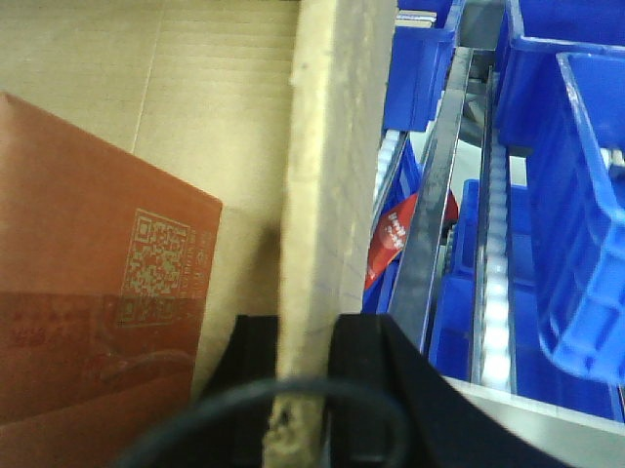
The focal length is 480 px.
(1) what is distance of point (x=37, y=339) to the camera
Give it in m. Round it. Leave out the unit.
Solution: 0.12
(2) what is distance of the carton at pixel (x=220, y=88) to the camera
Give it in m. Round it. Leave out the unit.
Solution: 0.29
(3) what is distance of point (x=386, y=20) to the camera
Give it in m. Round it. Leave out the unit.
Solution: 0.18
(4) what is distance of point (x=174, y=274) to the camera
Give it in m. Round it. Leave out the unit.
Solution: 0.20
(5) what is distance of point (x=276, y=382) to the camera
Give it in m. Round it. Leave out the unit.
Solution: 0.09
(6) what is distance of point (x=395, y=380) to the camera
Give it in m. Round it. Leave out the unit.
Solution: 0.09
